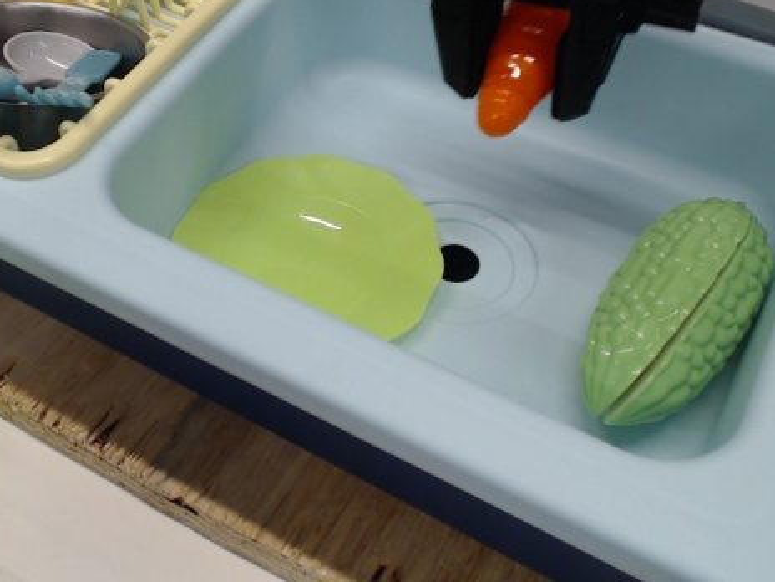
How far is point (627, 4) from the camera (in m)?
0.309
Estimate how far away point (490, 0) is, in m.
0.348
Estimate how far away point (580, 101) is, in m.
0.333
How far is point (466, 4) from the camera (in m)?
0.329
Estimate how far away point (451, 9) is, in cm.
33.3
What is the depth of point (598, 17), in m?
0.310
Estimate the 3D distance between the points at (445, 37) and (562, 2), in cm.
4.0
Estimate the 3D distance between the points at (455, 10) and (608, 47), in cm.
5.0
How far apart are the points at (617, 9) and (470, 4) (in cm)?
4.7
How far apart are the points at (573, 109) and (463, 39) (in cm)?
4.3
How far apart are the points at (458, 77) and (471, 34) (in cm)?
1.9
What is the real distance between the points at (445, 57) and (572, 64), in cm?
4.4
